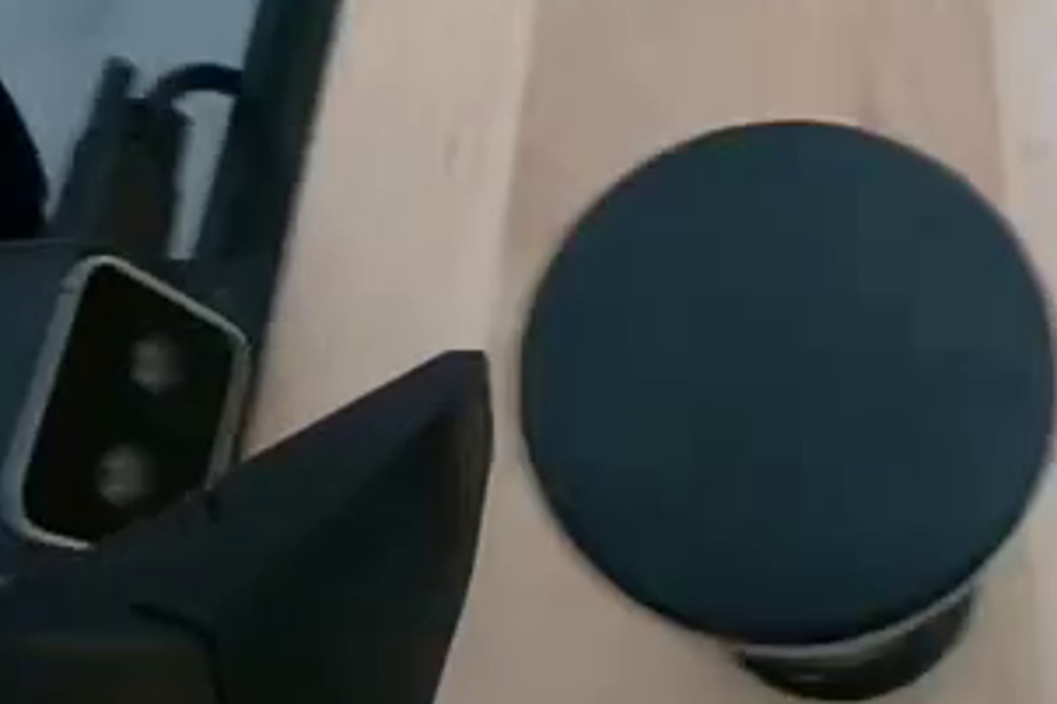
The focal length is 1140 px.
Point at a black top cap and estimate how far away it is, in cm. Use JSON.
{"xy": [789, 390], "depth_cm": 9.1}
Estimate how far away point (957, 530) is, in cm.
8.2
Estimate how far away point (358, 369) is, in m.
0.21
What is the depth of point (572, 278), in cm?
9.6
